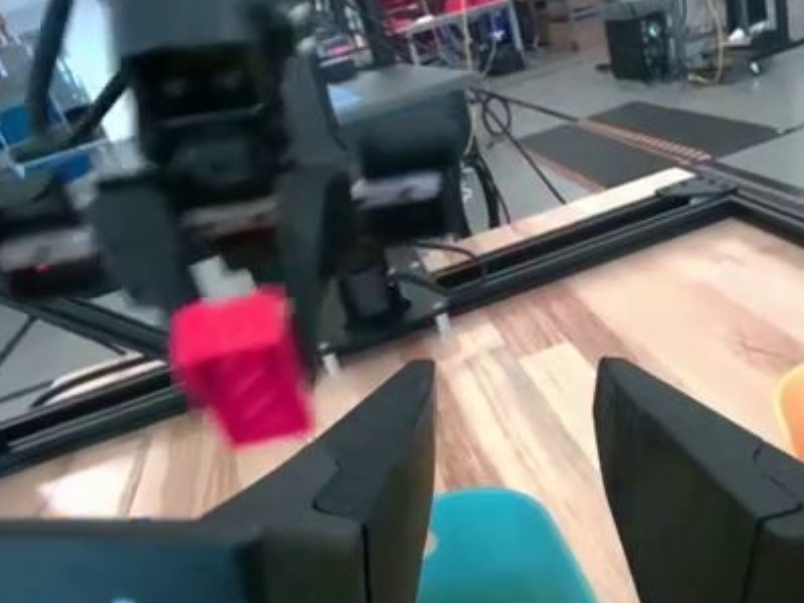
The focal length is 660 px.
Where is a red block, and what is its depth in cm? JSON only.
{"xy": [235, 363], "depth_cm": 19.7}
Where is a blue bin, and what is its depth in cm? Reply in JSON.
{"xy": [501, 583], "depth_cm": 29.7}
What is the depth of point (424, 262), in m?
0.692
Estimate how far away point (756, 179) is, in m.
2.786
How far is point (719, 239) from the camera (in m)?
0.614
